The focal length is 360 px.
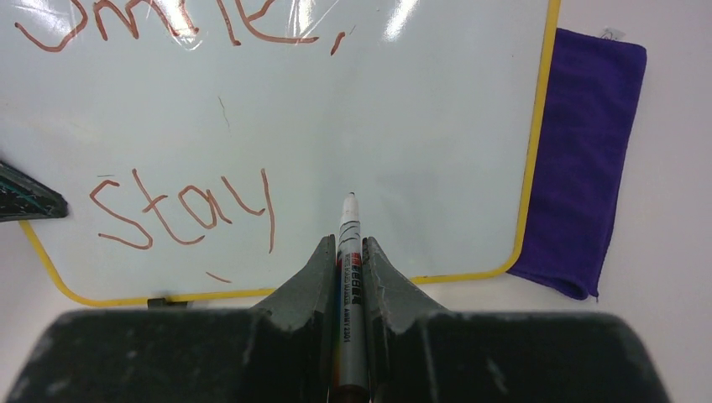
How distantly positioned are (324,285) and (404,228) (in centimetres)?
18.2

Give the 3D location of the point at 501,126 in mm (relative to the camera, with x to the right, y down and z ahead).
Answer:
(98, -51, 241)

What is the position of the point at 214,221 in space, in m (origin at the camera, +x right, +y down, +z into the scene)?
(-0.104, 0.014, 0.271)

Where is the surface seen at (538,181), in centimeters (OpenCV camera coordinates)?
(16.2, -1.8, 31.7)

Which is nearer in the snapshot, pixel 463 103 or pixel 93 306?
pixel 463 103

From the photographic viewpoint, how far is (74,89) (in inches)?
9.02

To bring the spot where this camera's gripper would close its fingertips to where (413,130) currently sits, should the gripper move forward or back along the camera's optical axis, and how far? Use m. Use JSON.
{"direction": "forward", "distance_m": 0.092}

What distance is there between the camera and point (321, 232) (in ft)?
0.891

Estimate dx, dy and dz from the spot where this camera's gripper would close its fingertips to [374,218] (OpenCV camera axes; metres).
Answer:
(0.017, -0.005, 0.117)

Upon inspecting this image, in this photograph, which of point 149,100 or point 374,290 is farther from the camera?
point 149,100

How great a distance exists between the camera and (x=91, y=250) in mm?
283

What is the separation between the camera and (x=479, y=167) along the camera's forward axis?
0.829 feet

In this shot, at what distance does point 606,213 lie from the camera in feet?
0.972

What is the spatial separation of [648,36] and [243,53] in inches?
17.98

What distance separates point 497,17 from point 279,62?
0.435 feet

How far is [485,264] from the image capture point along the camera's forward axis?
0.921 feet

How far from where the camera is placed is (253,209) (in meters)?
0.266

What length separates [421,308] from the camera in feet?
0.251

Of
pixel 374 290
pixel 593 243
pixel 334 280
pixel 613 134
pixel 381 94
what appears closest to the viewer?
pixel 374 290

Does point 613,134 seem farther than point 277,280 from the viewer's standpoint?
Yes

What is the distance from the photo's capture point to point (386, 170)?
25.3 centimetres

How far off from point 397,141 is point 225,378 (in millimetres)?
223

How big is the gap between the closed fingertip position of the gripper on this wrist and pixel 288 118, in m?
0.122

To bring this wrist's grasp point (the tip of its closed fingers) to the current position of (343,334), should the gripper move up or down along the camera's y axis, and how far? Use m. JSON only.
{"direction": "down", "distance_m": 0.018}

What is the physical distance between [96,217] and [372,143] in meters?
0.213

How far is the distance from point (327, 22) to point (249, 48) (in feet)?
0.165

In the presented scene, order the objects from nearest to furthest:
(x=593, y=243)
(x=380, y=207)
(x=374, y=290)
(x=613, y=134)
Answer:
(x=374, y=290) → (x=380, y=207) → (x=593, y=243) → (x=613, y=134)
